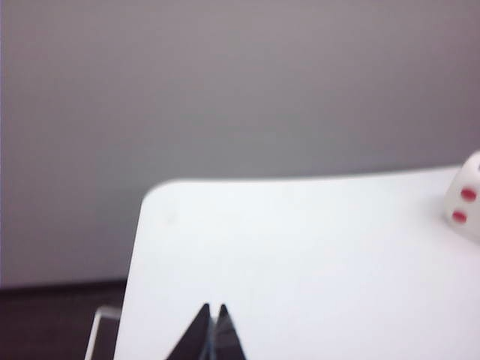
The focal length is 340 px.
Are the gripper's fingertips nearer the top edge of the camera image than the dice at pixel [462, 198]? No.
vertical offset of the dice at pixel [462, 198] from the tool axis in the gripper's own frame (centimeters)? Move the gripper 12.6 centimeters down.
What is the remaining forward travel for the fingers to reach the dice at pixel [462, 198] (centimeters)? Looks like 26.8 centimeters.
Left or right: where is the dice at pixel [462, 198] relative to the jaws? My answer: right.
